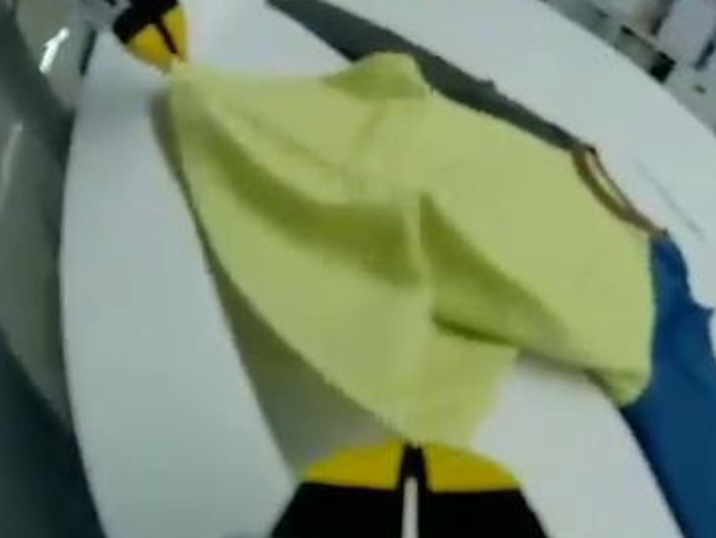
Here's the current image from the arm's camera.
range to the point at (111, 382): 0.166 meters.
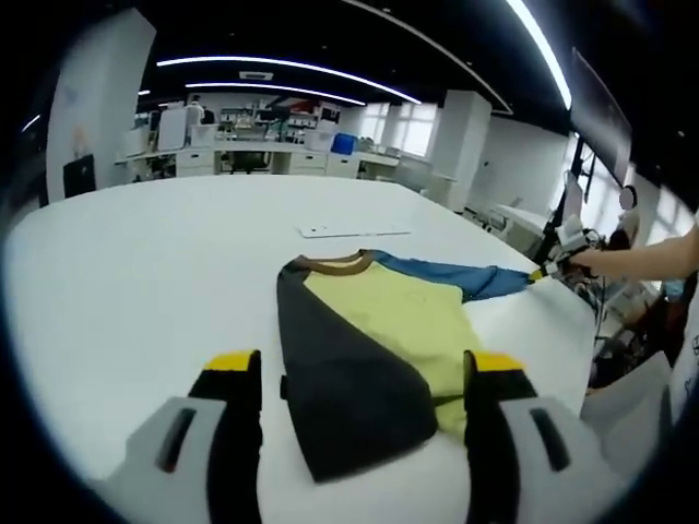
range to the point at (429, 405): 0.167 meters.
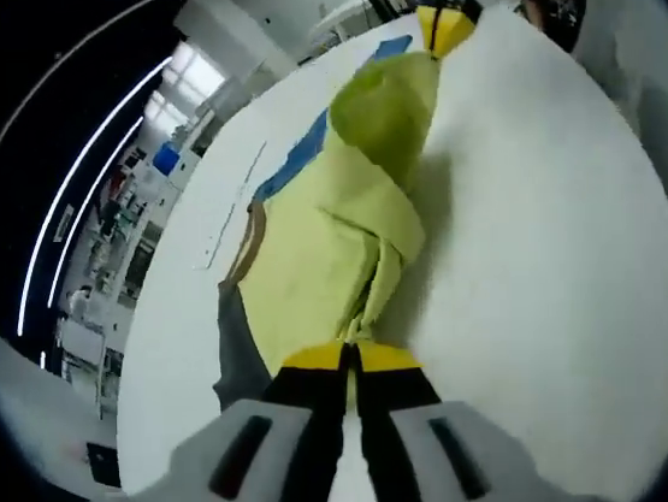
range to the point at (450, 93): 0.234 meters.
